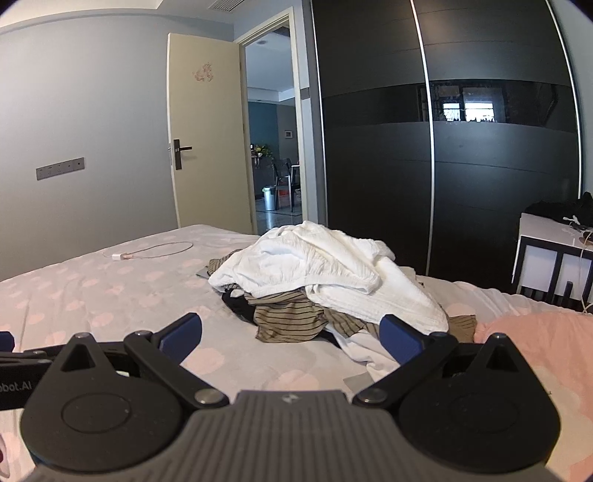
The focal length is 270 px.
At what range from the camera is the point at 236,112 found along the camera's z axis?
8.180 ft

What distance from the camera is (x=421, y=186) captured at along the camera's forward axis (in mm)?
1557

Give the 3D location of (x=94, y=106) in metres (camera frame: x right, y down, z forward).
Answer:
(-1.616, -1.139, 1.600)

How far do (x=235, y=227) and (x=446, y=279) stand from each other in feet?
6.503

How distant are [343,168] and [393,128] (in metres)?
0.515

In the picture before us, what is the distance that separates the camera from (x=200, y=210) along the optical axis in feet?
7.908

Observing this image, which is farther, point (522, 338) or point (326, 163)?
point (326, 163)

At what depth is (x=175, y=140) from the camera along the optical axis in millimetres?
2114

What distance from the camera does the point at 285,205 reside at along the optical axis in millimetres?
4809

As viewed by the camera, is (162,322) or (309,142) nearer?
(162,322)

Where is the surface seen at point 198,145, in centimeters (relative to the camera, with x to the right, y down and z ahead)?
(-84.9, -91.0, 227.7)

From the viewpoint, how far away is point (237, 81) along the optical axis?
2.417 metres

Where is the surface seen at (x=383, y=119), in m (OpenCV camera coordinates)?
(0.597, -0.838, 1.622)

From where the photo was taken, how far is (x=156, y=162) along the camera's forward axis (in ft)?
6.829

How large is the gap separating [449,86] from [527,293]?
125.3 centimetres

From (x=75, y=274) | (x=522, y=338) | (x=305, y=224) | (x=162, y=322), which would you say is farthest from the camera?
(x=75, y=274)

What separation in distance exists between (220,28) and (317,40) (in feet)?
3.903

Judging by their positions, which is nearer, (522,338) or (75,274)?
(522,338)

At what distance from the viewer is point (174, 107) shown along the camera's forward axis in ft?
6.661

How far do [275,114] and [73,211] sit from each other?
3.895m

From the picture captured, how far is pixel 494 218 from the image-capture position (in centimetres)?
125.1

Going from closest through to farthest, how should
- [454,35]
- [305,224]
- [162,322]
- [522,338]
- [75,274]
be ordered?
[522,338] → [162,322] → [305,224] → [75,274] → [454,35]

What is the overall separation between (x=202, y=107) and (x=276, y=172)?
2501 mm
